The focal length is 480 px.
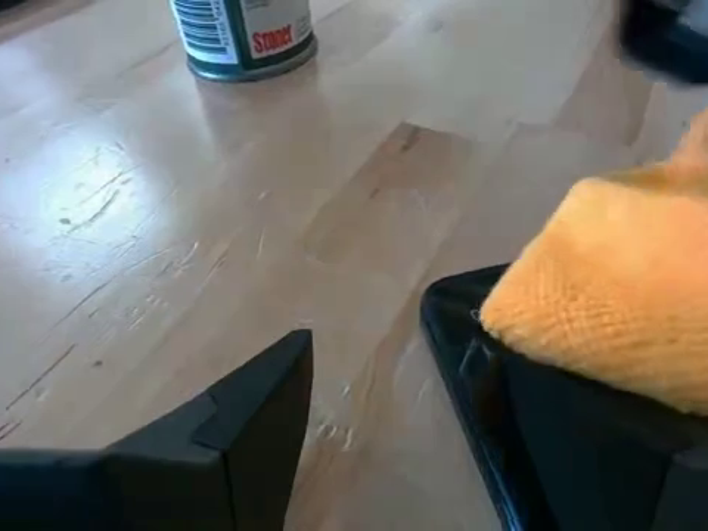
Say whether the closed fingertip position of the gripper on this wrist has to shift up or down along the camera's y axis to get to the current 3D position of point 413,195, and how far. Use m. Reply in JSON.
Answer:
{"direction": "up", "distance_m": 0.045}

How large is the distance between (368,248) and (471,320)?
4.8 cm

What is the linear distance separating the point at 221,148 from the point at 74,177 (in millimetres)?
59

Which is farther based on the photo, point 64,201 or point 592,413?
point 64,201

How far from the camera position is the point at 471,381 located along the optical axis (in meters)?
0.112

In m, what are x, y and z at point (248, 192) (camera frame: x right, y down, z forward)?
(-0.040, -0.027, 0.181)

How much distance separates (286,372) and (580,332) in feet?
0.165

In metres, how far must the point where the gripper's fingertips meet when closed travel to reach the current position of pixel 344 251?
0.057

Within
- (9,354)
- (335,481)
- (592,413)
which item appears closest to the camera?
(592,413)

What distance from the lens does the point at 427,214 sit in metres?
0.165

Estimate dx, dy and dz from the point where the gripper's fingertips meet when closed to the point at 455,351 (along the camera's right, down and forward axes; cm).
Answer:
(1.3, 0.2, 0.9)

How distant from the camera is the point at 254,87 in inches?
8.97

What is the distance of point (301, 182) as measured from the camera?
183 mm

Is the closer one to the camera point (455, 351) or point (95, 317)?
point (455, 351)

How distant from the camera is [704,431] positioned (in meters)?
0.061

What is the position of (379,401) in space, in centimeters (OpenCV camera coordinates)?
(0.6, 3.4, 11.8)

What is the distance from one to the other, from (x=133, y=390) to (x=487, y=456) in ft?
0.308

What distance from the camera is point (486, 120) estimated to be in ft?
0.640

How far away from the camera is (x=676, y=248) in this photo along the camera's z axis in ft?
0.261

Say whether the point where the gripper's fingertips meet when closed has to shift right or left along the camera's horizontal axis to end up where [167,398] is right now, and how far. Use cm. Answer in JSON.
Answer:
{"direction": "left", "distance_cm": 6.3}

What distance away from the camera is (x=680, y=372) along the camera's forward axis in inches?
2.77

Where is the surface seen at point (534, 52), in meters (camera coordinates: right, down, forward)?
(0.087, -0.103, 0.228)

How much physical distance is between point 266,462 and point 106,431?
0.235ft

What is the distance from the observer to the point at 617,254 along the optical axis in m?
0.084

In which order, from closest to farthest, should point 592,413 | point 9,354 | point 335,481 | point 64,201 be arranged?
point 592,413 → point 335,481 → point 9,354 → point 64,201

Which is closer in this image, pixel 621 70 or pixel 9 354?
pixel 9 354

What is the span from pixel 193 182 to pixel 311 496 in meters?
0.128
